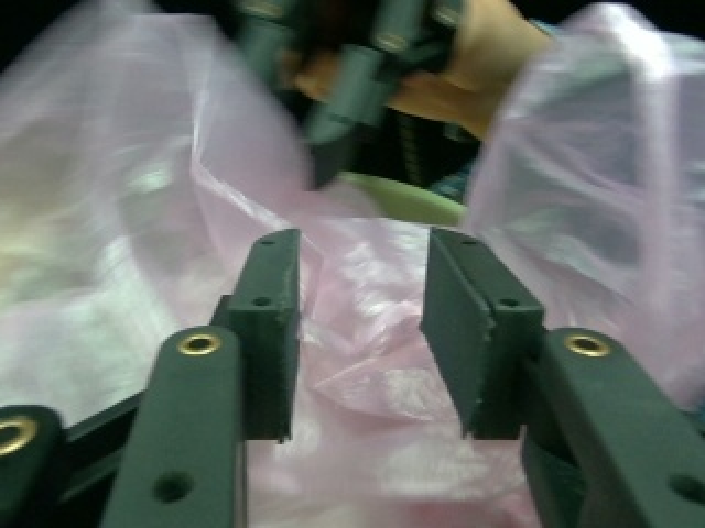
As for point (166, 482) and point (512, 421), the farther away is point (512, 421).
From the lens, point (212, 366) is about sixty-eight millimetres away.
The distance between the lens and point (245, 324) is seventy-eight millimetres.
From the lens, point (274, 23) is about one hundred seventy-four millimetres away.
